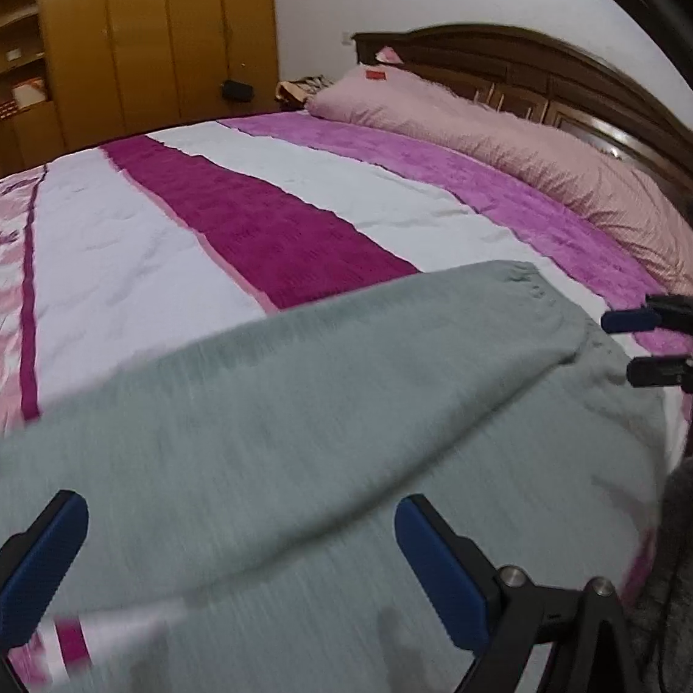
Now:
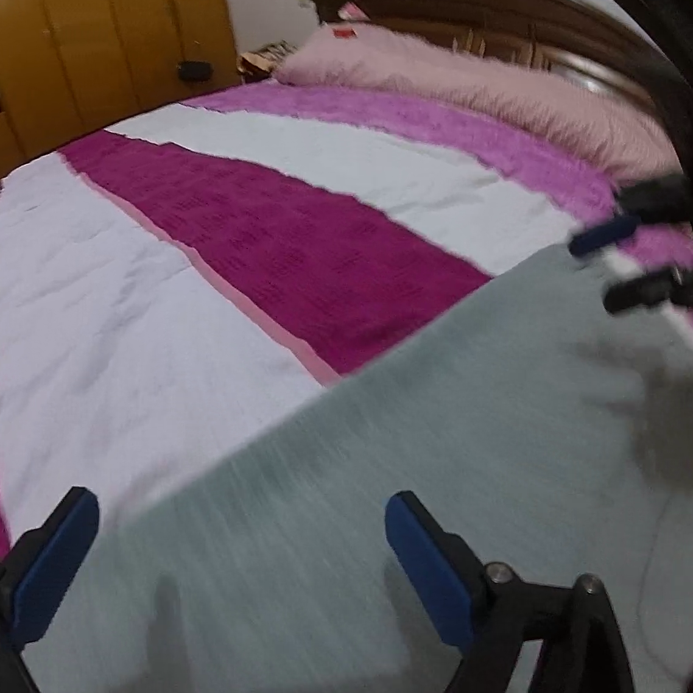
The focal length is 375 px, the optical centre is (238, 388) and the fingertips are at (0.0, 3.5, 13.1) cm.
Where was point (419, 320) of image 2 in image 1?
[351, 292]
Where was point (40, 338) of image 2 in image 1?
[81, 275]
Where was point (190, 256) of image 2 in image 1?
[200, 239]
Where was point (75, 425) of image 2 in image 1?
[100, 324]
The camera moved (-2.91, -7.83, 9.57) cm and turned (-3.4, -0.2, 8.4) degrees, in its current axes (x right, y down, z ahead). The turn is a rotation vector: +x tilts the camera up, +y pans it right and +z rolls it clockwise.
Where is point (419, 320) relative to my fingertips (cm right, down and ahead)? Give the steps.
Match in image 1: (351, 292)
Lens distortion: too large to triangulate
Estimated depth ≈ 22.8 cm
Right of the camera ≈ 12.2 cm
Down from the camera ≈ -4.6 cm
From the fingertips = (right, down, depth) - fingertips = (12.2, -4.6, 22.8) - (0.0, 3.5, 13.1) = (12.2, -8.1, 9.7) cm
If I closed now, would that point be between the fingertips? no
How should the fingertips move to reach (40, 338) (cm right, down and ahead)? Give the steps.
Match in image 1: (81, 275)
Lens distortion: too large to triangulate
Estimated depth ≈ 26.9 cm
Right of the camera ≈ -15.9 cm
Down from the camera ≈ -4.0 cm
From the fingertips = (right, down, depth) - fingertips = (-15.9, -4.0, 26.9) - (0.0, 3.5, 13.1) = (-15.9, -7.5, 13.8) cm
If I closed now, would that point be between the fingertips? no
